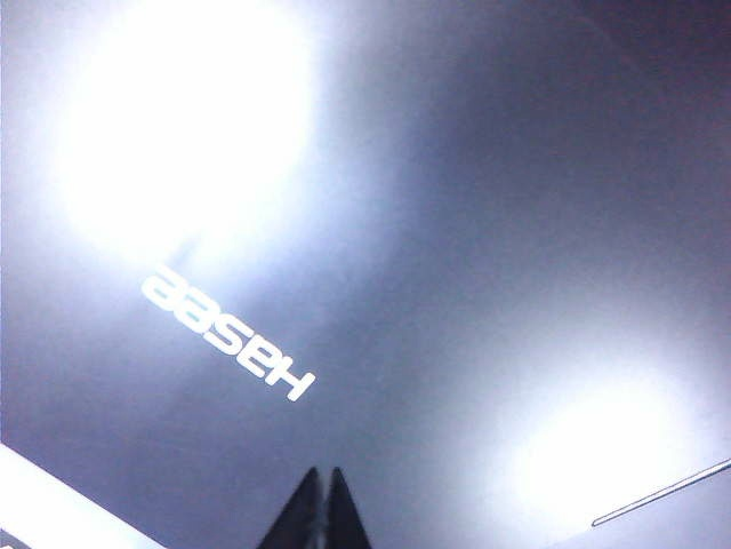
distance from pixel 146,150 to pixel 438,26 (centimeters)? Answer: 7.1 cm.
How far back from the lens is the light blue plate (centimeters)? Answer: No light blue plate in view, so I can't say.
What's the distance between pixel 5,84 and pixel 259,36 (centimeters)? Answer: 6.0 cm.
